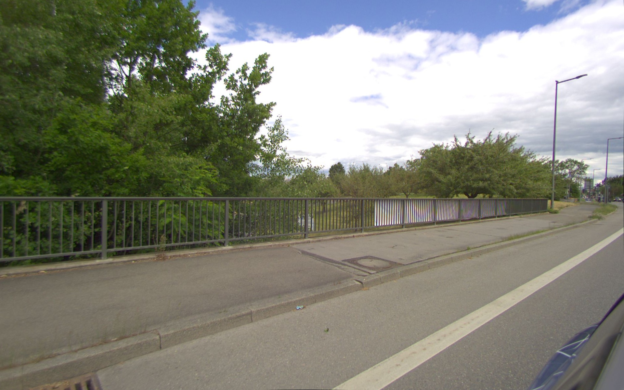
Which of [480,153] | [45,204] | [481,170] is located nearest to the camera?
[45,204]

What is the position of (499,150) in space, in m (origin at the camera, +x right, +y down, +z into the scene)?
(13.95, -2.85, 23.51)

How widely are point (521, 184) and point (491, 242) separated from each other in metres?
18.9

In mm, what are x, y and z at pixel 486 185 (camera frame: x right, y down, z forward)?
(13240, -433, 23923)

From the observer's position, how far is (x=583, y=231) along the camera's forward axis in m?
13.2

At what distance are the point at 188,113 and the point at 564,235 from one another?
1332cm

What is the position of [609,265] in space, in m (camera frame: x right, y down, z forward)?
(6.45, 1.51, 6.89)

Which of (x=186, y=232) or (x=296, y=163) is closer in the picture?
(x=186, y=232)

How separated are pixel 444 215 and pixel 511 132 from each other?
65.1ft

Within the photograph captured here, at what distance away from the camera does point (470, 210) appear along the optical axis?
1478cm

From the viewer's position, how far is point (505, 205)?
17.5 meters

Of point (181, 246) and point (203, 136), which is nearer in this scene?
point (181, 246)

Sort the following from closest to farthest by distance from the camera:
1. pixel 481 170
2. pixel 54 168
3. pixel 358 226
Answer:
pixel 54 168 → pixel 358 226 → pixel 481 170

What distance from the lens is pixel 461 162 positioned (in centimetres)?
2914

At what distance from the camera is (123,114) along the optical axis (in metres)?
6.62

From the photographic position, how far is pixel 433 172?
96.9ft

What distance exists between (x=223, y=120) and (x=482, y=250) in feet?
23.8

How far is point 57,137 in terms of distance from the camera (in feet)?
17.8

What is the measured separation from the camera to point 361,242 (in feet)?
26.2

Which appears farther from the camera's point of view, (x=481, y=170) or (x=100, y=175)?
(x=481, y=170)

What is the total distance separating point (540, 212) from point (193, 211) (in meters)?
22.9

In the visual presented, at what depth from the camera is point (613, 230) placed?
1390 centimetres

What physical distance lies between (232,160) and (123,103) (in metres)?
3.85
